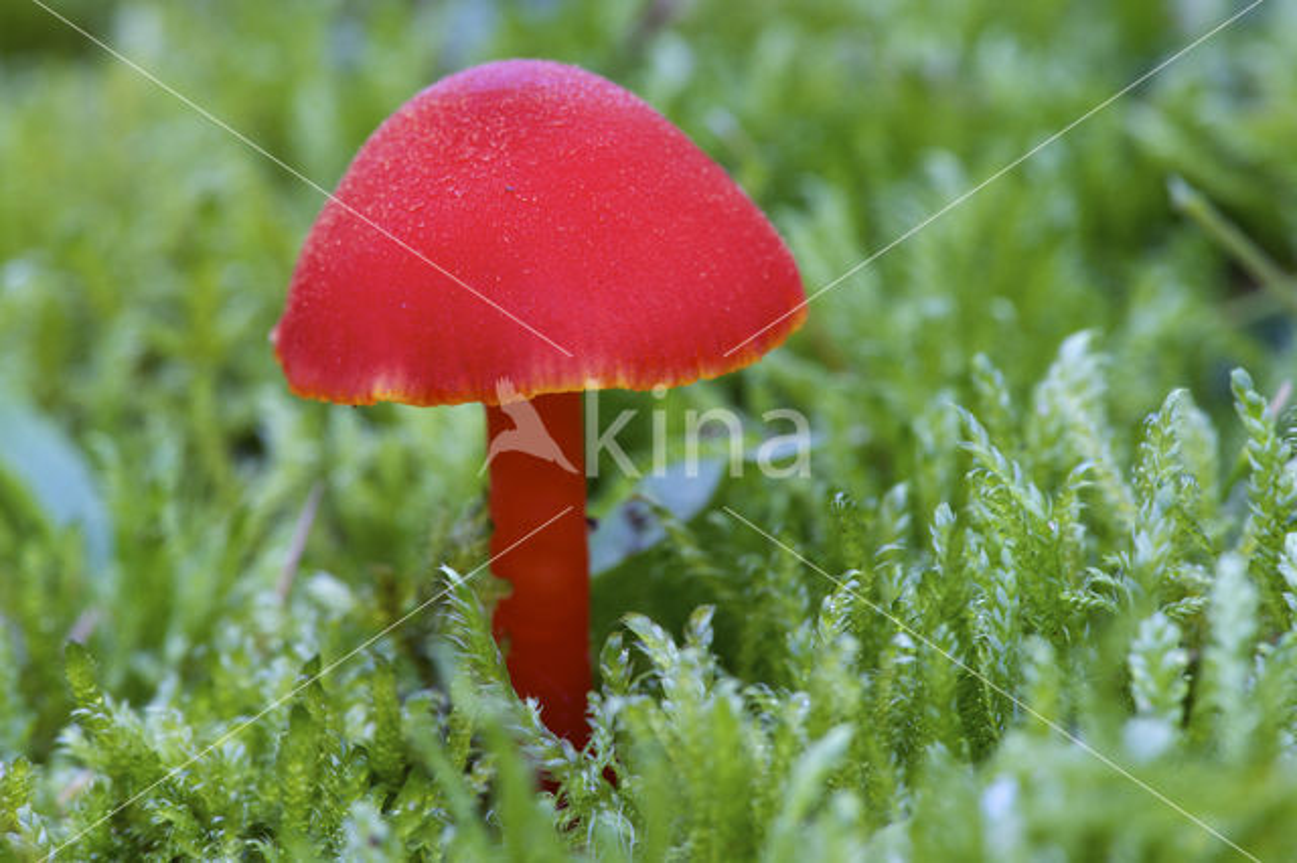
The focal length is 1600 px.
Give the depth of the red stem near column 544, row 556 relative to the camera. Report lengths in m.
About 0.088 m
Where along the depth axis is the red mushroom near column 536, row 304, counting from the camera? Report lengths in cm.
About 7.7 cm
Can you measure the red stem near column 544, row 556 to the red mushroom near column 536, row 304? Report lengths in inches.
About 0.7 in
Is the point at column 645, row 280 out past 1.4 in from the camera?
Yes
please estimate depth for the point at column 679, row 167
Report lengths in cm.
About 8.2 cm
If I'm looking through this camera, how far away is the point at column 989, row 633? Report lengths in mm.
About 82 mm
